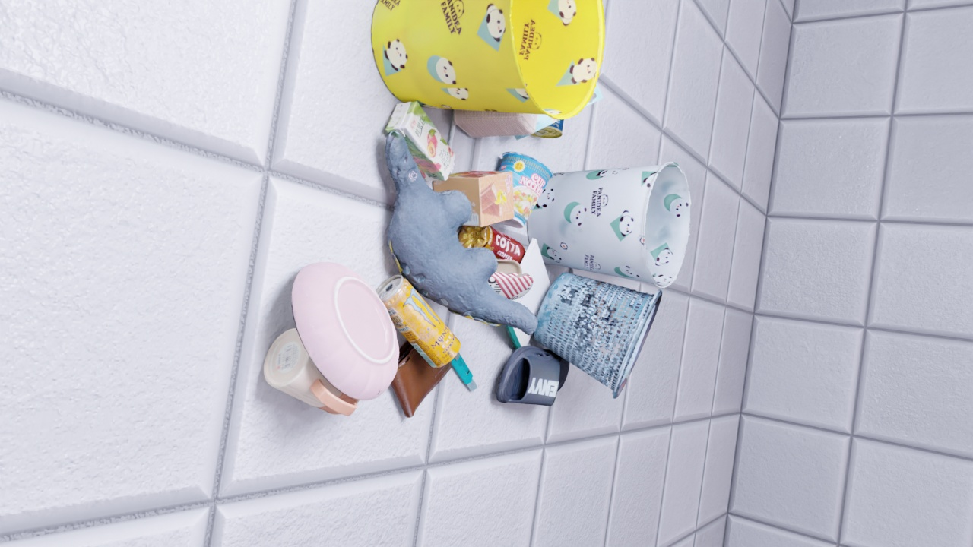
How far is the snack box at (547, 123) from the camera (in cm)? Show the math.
Edge pixels: (516, 138), (602, 95)
Real size ≈ 16.8 cm
Apparent size = √((602 - 516)² + (138 - 95)²) = 96 px
Focal length ≈ 700 px
Depth = focal length × real size / apparent size = 700 × 16.8 / 96 = 122.5 cm
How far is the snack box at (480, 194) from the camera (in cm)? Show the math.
Edge pixels: (432, 187), (513, 187)
Real size ≈ 12.8 cm
Apparent size = 513 - 432 = 81 px
Depth = focal length × real size / apparent size = 700 × 12.8 / 81 = 110.6 cm
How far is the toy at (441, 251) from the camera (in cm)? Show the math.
Edge pixels: (389, 135), (496, 324)
Real size ≈ 31.7 cm
Apparent size = √((496 - 389)² + (324 - 135)²) = 217 px
Depth = focal length × real size / apparent size = 700 × 31.7 / 217 = 102.3 cm
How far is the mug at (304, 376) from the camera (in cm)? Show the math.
Edge pixels: (278, 335), (347, 415)
Real size ≈ 13.2 cm
Apparent size = √((347 - 278)² + (415 - 335)²) = 106 px
Depth = focal length × real size / apparent size = 700 × 13.2 / 106 = 87.2 cm
